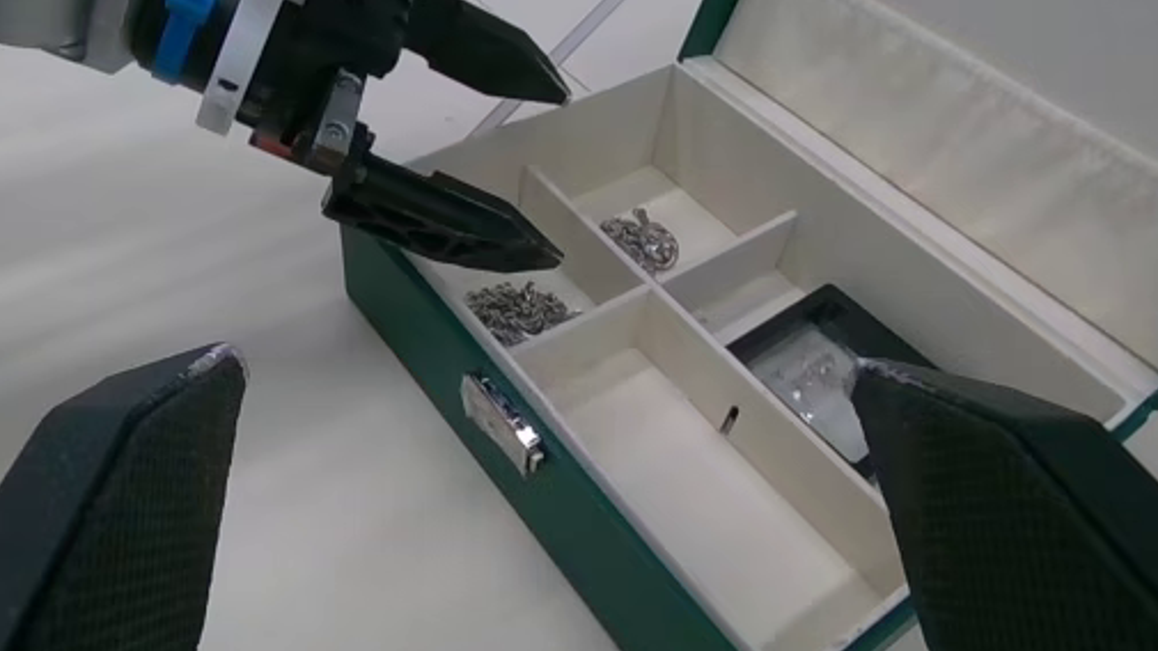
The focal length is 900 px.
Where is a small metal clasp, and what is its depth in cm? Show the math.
Pixel: (489, 409)
Endpoints: (462, 378), (541, 465)
Apparent span = sqrt((541 - 462)^2 + (465 - 378)^2) = 118 px
Real span ≈ 3.7 cm
Distance = focal length * real span / apparent span = 900 * 3.7 / 118 = 28.2 cm
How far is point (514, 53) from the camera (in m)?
0.317
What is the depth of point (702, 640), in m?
0.235
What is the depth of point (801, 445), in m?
0.297
